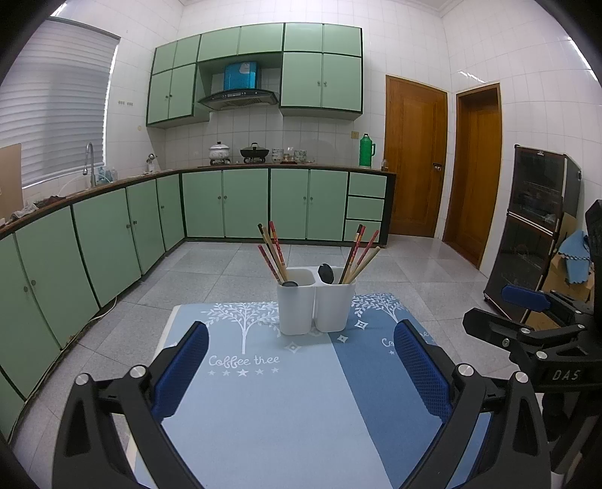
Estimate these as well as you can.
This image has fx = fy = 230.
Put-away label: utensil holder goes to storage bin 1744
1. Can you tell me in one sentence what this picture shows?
It shows a kitchen with green cabinets, and in front a blue covered table holding a white utensil holder, with black gripper fingers at the bottom edge.
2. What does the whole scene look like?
A tiled kitchen has pale green cabinets along two walls, with pots on a stove under a range hood and a green flask on the counter. Two brown doors stand at the back, and a window with a blind is on the left. In the foreground, a table with a blue patterned cover holds a white holder full of chopsticks and spoons, with black gripper parts around the edges.
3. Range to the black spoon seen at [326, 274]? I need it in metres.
0.47m
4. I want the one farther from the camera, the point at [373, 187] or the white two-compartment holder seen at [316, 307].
The point at [373, 187]
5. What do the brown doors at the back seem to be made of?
They seem to be made of wood.
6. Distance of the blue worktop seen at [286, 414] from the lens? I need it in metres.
0.29m
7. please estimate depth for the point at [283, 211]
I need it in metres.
2.19m
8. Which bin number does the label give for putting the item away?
Bin 1744
